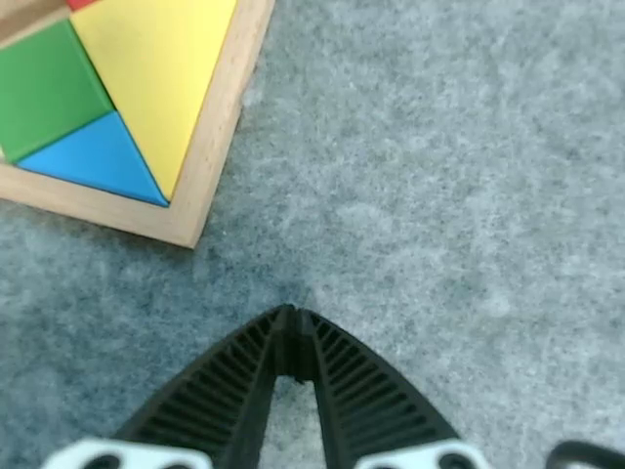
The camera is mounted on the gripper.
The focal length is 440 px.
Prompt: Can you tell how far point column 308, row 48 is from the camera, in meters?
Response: About 0.144 m

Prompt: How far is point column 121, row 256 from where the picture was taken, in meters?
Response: About 0.132 m

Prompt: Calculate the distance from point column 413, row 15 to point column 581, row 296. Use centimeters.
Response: About 10.4 cm

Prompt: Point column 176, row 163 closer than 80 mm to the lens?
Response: No

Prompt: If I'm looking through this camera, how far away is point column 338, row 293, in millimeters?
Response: About 132 mm

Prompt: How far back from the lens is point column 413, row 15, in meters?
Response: About 0.147 m

